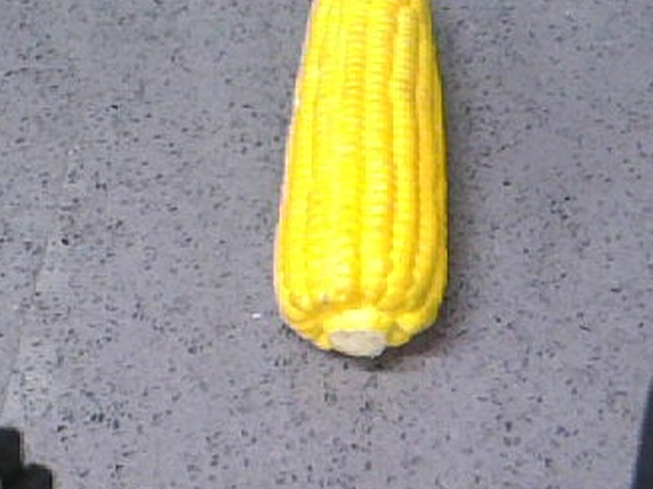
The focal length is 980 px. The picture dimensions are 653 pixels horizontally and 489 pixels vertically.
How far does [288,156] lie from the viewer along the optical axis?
0.313m

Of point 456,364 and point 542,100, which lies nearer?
point 456,364

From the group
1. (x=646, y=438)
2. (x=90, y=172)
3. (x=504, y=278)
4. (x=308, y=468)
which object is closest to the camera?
(x=646, y=438)

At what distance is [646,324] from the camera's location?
1.023 ft

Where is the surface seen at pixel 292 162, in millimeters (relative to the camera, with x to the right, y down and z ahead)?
(-11, -26, 307)

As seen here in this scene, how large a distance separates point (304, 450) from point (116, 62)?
0.572ft

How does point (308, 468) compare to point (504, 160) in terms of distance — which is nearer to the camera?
point (308, 468)

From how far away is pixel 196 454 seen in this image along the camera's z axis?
0.947 ft

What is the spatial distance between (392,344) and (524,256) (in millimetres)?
62

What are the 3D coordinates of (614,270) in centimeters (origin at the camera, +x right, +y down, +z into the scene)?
(9.4, 0.8, 32.3)

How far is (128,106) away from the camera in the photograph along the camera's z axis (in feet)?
1.199

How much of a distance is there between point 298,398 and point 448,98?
134mm

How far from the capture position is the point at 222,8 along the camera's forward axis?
395 millimetres

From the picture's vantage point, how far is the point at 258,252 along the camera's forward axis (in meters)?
0.328

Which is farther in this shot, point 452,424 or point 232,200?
point 232,200

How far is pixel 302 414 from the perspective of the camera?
0.295 meters

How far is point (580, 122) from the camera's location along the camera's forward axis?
359 millimetres

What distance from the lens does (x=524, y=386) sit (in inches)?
11.82

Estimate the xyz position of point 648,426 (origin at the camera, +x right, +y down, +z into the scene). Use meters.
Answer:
(0.036, 0.020, 0.111)

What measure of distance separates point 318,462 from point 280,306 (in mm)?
46

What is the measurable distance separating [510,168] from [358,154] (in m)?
0.078

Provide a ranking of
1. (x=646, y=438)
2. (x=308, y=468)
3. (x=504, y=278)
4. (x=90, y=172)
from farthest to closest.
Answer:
(x=90, y=172)
(x=504, y=278)
(x=308, y=468)
(x=646, y=438)

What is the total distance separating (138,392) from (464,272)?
11.1cm
